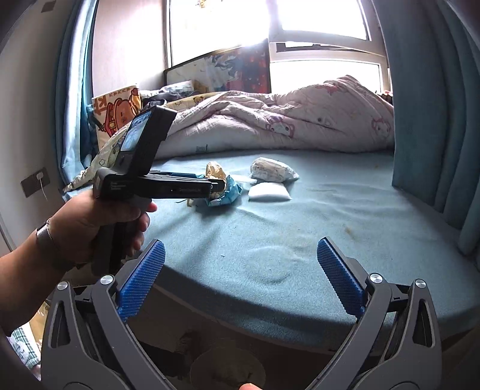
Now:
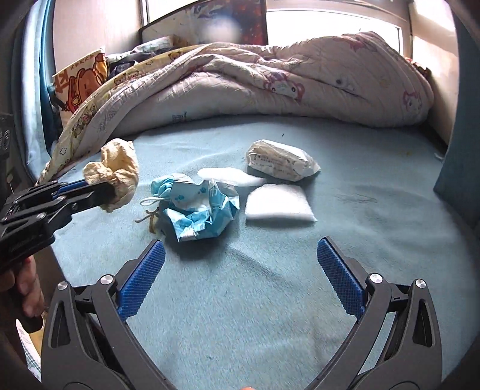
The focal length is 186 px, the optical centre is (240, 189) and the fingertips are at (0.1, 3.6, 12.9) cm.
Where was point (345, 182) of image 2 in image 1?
[315, 182]
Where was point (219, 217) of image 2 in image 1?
[232, 191]
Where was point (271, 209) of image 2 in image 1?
[263, 193]
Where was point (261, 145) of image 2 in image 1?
[260, 161]
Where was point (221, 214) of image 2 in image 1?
[233, 189]
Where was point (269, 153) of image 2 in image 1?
[264, 165]
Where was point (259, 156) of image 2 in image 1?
[258, 167]
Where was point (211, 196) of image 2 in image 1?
[227, 180]
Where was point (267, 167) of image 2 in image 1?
[263, 174]
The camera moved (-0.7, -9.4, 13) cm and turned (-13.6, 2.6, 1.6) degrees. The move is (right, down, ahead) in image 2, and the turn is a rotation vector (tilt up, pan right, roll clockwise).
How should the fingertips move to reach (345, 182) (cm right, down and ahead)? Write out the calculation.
Match in image 1: (315, 182)
Lens distortion: noticeable, but triangulation still works here
Without the rotation = (315, 182) rotated by (13.6, -2.6, -1.6) degrees = (307, 135)
Disparity in y = 135 − 182 = -47 px
Pixels from centre = 135 − 189 = -54 px
Depth = (focal length × move down − pixels from centre × move ahead) ÷ disparity = (186 × (-9.4) − (-54) × 13) ÷ (-47) = (-1748.4 − (-702)) ÷ (-47) = -1046.4 ÷ (-47) = 22.3 cm
Right of the camera ≈ 14.1 cm
Down from the camera ≈ -0.9 cm
Offset = (right, down, depth) − fingertips = (14.1, -0.9, 22.3) − (0.1, 3.6, 12.9) = (14.0, -4.5, 9.4) cm
Would the fingertips close on that exact spot? no
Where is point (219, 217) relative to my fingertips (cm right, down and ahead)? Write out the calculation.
Match in image 1: (232, 191)
Lens distortion: small
Without the rotation = (232, 191) rotated by (13.6, -2.6, -1.6) degrees = (223, 146)
Disparity in y = 146 − 217 = -71 px
Pixels from centre = 146 − 189 = -43 px
Depth = (focal length × move down − pixels from centre × move ahead) ÷ disparity = (186 × (-9.4) − (-43) × 13) ÷ (-71) = (-1748.4 − (-559)) ÷ (-71) = -1189.4 ÷ (-71) = 16.8 cm
Right of the camera = (x − centre x) × depth ÷ focal length = (219 − 240) × 16.8 ÷ 186 = -1.9 cm
Down from the camera = (y − centre y) × depth ÷ focal length = (217 − 189) × 16.8 ÷ 186 = 2.5 cm
Offset = (right, down, depth) − fingertips = (-1.9, 2.5, 16.8) − (0.1, 3.6, 12.9) = (-2.0, -1.1, 3.9) cm
Would the fingertips close on that exact spot? no
